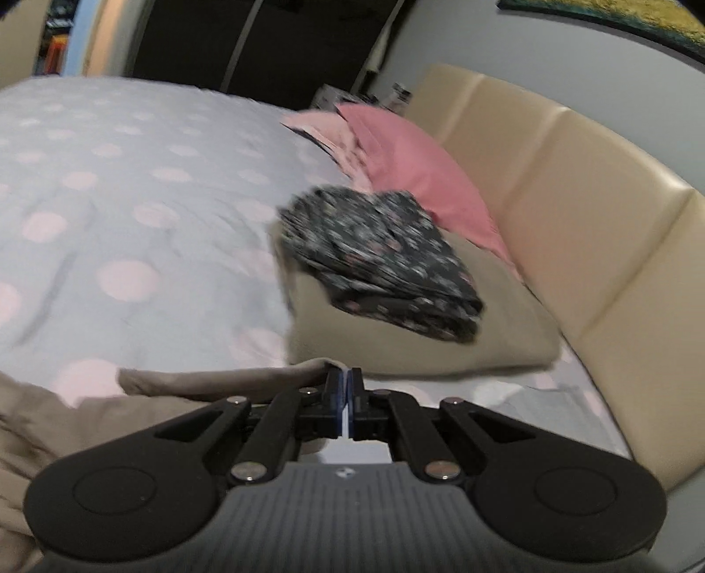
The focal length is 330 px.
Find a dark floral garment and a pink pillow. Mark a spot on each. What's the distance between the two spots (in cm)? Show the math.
Dark floral garment: pixel (400, 269), depth: about 38.5 cm
Pink pillow: pixel (405, 158), depth: about 75.1 cm
Gap in the image plane: about 31.8 cm
Depth gap = 75.1 - 38.5 = 36.6 cm
Distance = sqrt(gap in the image plane^2 + depth gap^2) = sqrt(31.8^2 + 36.6^2) = 48.5 cm
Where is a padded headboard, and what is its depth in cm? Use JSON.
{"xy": [603, 231], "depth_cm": 62.7}
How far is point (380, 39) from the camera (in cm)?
184.8
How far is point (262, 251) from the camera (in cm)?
47.1
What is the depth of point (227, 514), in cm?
4.4
